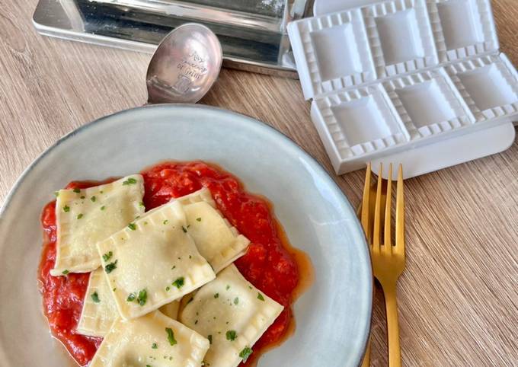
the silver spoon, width around 42 millimeters
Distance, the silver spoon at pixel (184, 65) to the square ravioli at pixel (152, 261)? around 140 millimeters
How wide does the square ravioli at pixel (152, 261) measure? around 56 millimeters
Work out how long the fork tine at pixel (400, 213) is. around 51 millimeters
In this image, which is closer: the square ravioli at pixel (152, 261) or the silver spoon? the square ravioli
